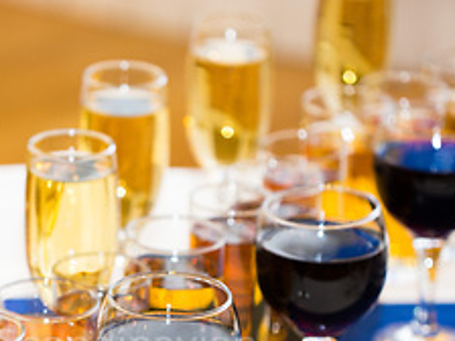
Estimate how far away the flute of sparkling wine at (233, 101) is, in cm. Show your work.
Edge pixels: (228, 13), (225, 169)
True span ~ 10.6 cm
Span in pixels = sqrt((228 - 225)**2 + (169 - 13)**2) = 156 px
Focal length ~ 2700 px
Distance from the camera = focal length * true span / span in pixels = 2700 * 10.6 / 156 = 183.5 cm
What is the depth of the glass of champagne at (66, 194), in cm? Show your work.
Edge pixels: (44, 131), (48, 275)
True span ~ 8.6 cm
Span in pixels = sqrt((48 - 44)**2 + (275 - 131)**2) = 144 px
Distance from the camera = focal length * true span / span in pixels = 2700 * 8.6 / 144 = 161.2 cm
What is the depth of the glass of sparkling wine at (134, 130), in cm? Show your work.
Edge pixels: (123, 60), (123, 227)
True span ~ 10.7 cm
Span in pixels = 227 - 60 = 167 px
Distance from the camera = focal length * true span / span in pixels = 2700 * 10.7 / 167 = 173.0 cm
